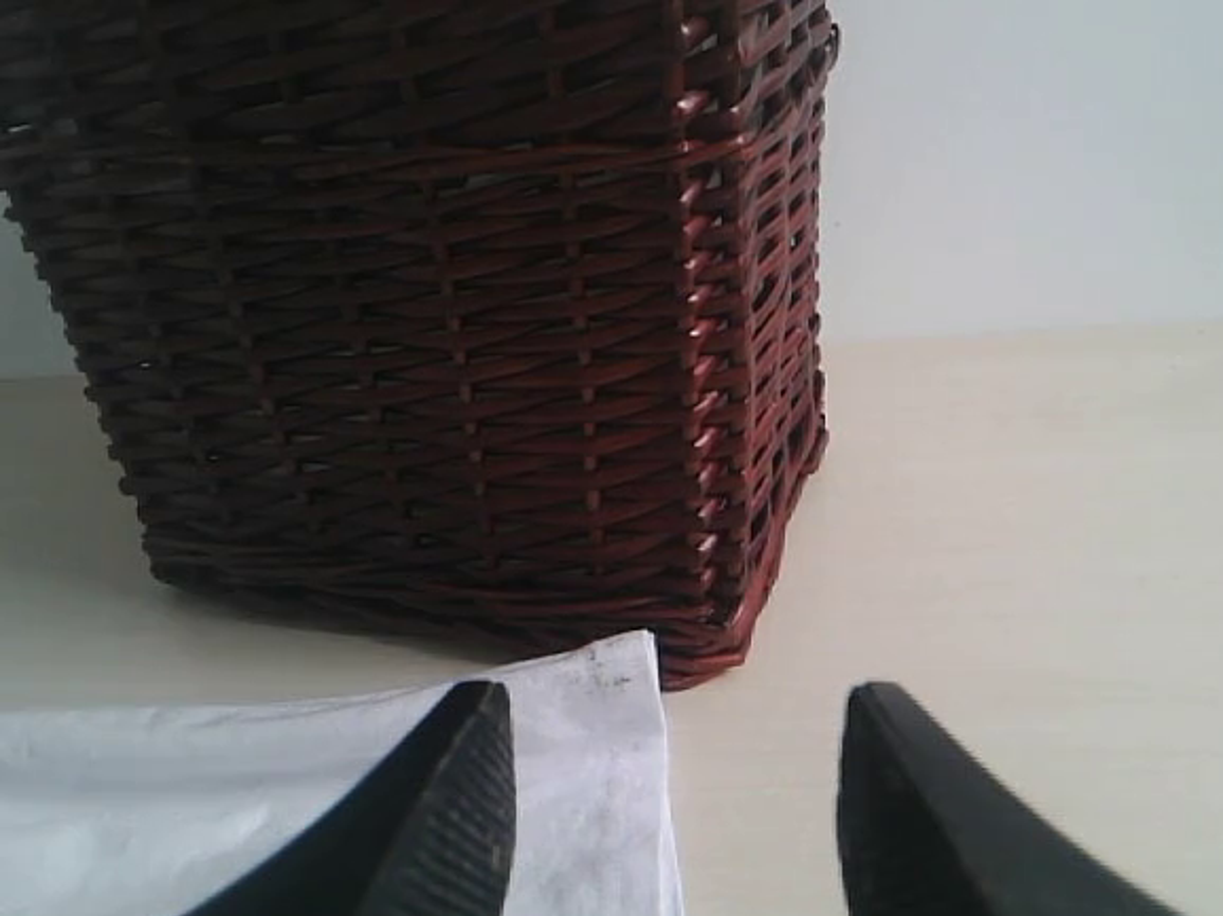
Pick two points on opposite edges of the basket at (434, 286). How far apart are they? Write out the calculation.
Physical size ≈ 31.0 cm
Opposite edges: (72, 343), (815, 343)
Apparent size = 815 - 72 = 743 px
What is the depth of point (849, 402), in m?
0.612
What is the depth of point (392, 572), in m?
0.430
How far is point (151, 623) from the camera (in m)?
0.463
